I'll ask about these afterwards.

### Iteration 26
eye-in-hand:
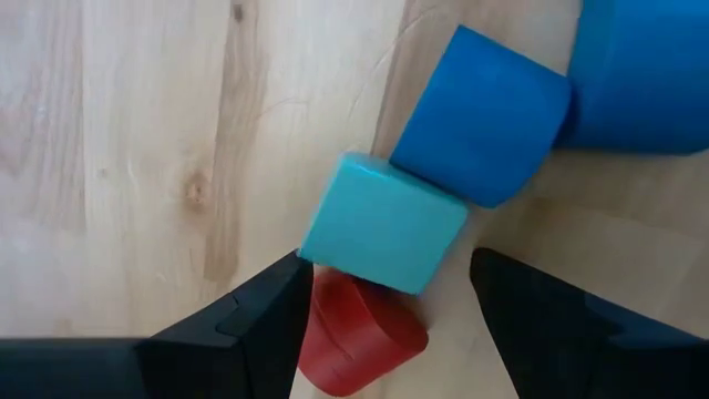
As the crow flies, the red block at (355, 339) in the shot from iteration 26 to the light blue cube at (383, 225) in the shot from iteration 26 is 3 centimeters.

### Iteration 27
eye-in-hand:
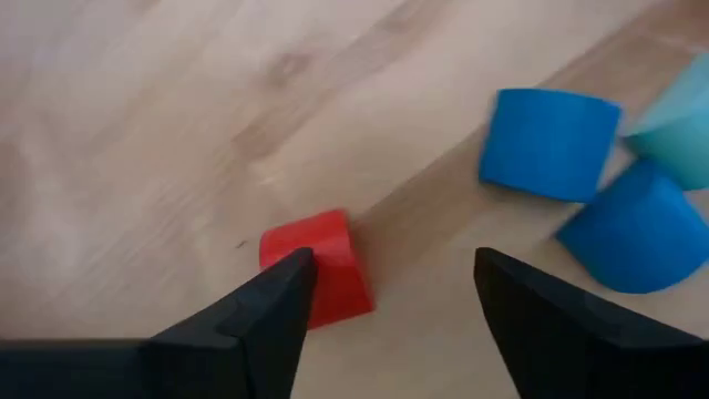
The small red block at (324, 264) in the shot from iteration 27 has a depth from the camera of 11 centimeters.
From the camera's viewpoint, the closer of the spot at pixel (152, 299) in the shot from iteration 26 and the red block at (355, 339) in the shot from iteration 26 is the red block at (355, 339) in the shot from iteration 26.
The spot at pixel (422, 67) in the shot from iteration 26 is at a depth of 9 centimeters.
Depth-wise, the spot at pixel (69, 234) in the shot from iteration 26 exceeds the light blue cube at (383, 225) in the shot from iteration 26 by 4 centimeters.
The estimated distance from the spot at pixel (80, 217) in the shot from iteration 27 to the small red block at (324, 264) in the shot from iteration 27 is 9 centimeters.
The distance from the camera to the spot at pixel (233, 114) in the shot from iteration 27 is 12 centimeters.
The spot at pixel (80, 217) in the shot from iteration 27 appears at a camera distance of 12 centimeters.
